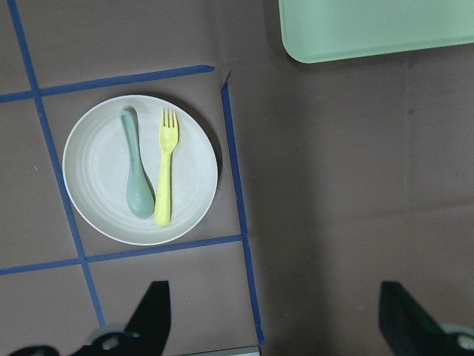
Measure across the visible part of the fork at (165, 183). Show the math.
Real span ≈ 15.9 cm
Opposite edges: (163, 226), (170, 109)
Span in pixels = √((170 - 163)² + (226 - 109)²) = 117 px
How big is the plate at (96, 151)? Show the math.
Real span ≈ 20.1 cm
Opposite edges: (84, 114), (195, 225)
Span in pixels = √((195 - 84)² + (225 - 114)²) = 157 px
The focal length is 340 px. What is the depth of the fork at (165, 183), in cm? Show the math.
Depth = focal length · real span / span in pixels = 340 · 15.9 / 117 = 46.2 cm
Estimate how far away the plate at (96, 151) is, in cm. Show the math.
Depth = focal length · real span / span in pixels = 340 · 20.1 / 157 = 43.5 cm
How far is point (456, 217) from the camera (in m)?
0.50
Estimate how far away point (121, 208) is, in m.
0.48
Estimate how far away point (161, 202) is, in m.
0.46
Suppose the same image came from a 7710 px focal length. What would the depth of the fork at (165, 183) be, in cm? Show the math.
Depth = focal length · real span / span in pixels = 7710 · 15.9 / 117 = 1047.8 cm
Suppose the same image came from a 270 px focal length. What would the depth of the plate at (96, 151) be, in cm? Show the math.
Depth = focal length · real span / span in pixels = 270 · 20.1 / 157 = 34.6 cm
